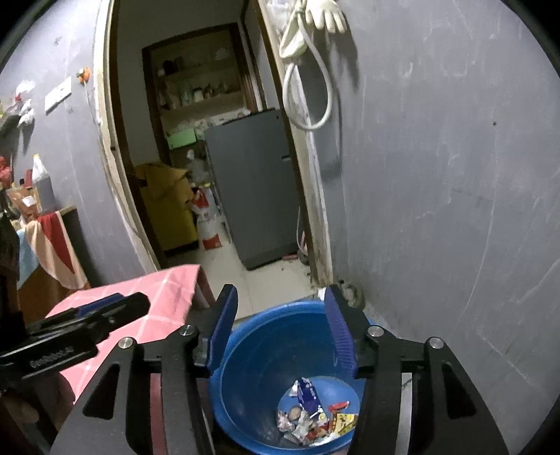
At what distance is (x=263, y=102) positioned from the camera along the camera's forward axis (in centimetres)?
161.5

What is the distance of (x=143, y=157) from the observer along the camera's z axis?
1587mm

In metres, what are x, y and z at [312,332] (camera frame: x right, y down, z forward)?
(0.068, 0.194, 0.385)

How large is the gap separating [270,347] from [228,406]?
0.17m

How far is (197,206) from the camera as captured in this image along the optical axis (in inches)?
62.60

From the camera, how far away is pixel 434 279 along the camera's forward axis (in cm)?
44.4

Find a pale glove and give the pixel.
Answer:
[327, 13]

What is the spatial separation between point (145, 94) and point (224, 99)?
30.55 inches

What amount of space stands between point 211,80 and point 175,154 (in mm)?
793

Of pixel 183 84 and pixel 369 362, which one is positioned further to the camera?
pixel 183 84

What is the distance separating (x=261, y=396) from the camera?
0.37 metres

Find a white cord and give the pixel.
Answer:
(330, 93)

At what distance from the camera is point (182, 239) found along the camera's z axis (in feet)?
5.48

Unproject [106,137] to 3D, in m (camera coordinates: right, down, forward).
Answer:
(-0.630, -0.350, 0.541)

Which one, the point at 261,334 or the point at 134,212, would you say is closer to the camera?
the point at 261,334

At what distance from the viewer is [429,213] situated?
0.42m

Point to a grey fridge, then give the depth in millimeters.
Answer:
(255, 185), 1116 millimeters

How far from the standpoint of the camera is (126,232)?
67.7cm

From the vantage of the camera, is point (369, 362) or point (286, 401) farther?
point (286, 401)

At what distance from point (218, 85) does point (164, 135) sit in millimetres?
682
